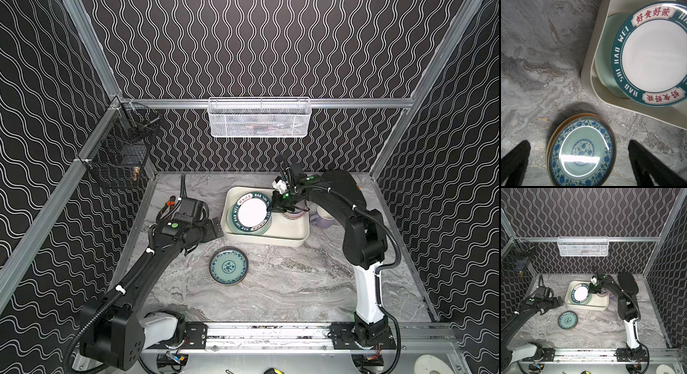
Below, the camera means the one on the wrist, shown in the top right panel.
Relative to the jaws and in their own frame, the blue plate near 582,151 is 0 inches right, 5 inches down and 3 inches forward.
